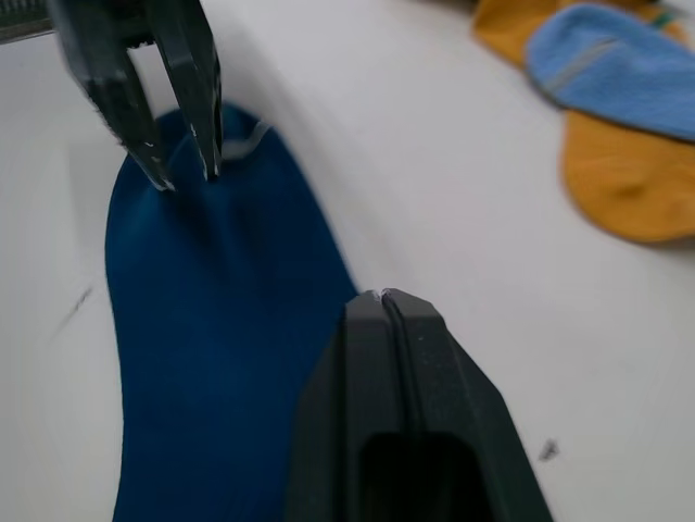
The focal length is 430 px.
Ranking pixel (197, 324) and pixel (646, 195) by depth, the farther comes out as pixel (646, 195).
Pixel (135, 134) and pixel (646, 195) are 187 millimetres apart.
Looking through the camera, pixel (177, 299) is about 134 millimetres away.
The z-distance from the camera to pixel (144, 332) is 129 millimetres.
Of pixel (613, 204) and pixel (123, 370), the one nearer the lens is pixel (123, 370).
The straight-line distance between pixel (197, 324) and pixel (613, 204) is 162 millimetres.
